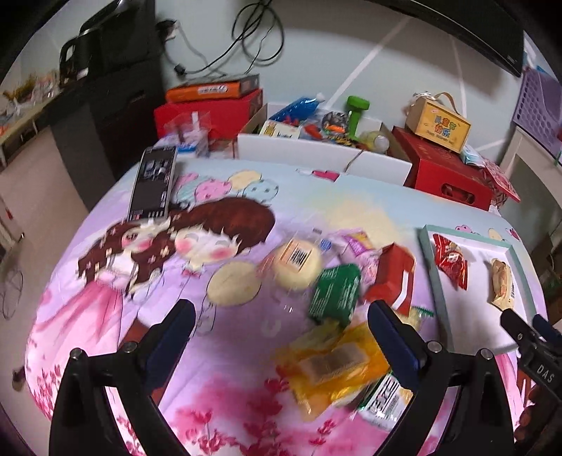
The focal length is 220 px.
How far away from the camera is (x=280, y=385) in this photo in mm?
179

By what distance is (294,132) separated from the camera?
52.7cm

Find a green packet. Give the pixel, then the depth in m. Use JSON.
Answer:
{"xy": [334, 293], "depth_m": 0.214}

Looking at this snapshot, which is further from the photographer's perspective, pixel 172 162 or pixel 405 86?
pixel 405 86

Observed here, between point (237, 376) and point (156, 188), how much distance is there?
31.1 centimetres

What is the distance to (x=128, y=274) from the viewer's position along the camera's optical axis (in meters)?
0.247

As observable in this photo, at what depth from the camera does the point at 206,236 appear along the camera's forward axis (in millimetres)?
287

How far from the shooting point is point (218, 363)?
18.9 centimetres

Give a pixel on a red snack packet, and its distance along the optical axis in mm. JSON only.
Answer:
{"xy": [451, 261], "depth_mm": 238}

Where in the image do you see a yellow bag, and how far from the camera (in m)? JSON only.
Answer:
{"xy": [333, 365], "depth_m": 0.142}

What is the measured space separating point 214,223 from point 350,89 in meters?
0.620

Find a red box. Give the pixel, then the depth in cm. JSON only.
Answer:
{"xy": [391, 274], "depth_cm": 20.8}

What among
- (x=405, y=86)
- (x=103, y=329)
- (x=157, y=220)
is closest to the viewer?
(x=103, y=329)

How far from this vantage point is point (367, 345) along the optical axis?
0.152 metres

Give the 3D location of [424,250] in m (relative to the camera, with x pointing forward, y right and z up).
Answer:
(0.288, 0.230, -0.014)

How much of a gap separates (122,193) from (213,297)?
314mm

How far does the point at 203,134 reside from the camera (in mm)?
515

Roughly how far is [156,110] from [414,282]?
0.757 m

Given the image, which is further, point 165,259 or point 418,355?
point 165,259

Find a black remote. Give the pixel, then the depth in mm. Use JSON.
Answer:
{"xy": [153, 182], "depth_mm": 320}

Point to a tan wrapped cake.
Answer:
(502, 284)

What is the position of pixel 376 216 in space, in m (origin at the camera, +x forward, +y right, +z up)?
(0.339, 0.164, 0.043)

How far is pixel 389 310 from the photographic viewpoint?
0.091 meters
